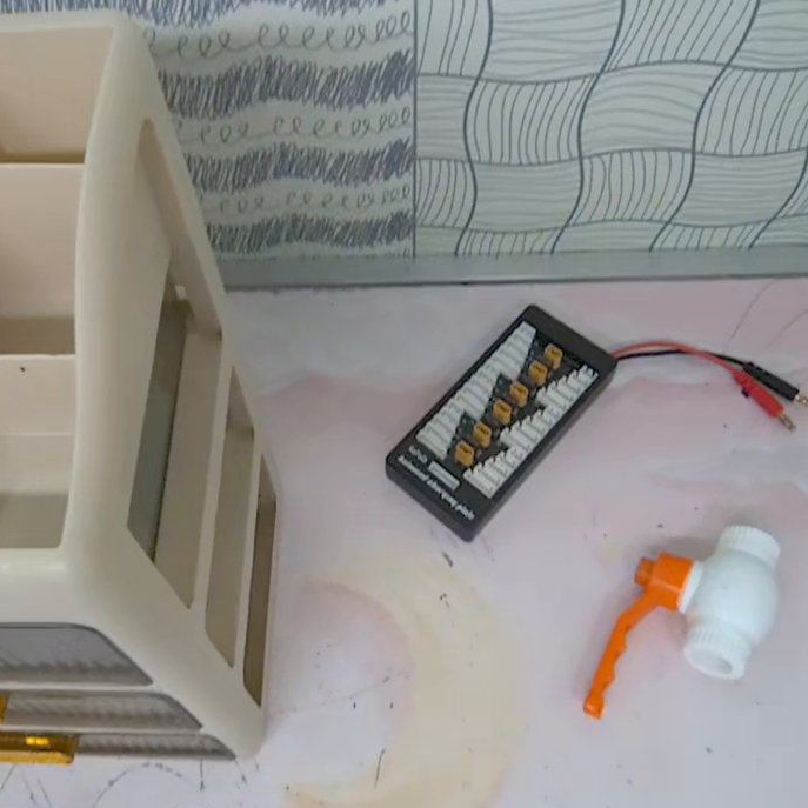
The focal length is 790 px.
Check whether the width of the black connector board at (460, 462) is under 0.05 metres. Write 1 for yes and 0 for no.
0
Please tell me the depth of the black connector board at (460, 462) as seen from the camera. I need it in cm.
approx. 47.1 centimetres
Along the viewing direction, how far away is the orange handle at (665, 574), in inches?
approx. 16.5 inches
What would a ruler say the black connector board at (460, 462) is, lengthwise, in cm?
approx. 14.4 centimetres
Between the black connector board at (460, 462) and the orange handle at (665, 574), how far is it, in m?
approx. 0.127 metres
